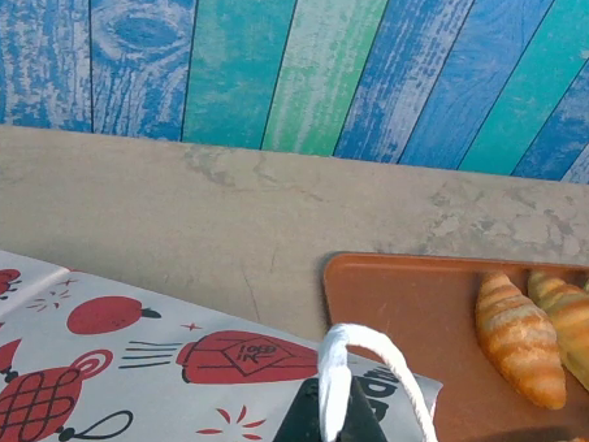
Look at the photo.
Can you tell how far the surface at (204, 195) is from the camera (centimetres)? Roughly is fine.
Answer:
53 cm
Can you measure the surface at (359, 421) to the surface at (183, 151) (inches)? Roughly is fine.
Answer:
21 in
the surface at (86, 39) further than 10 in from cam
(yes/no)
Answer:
Yes
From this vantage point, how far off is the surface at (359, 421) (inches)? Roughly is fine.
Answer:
3 in
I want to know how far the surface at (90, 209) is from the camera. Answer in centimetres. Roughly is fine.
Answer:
48 cm
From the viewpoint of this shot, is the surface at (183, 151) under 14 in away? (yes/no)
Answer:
No
